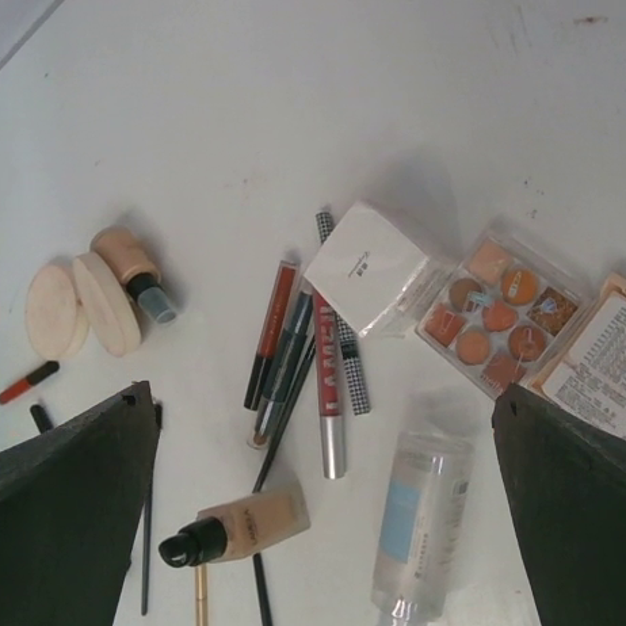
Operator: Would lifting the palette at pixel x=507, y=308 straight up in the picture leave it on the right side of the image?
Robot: yes
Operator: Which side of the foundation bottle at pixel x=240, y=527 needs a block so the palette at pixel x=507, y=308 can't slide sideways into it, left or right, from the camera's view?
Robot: right
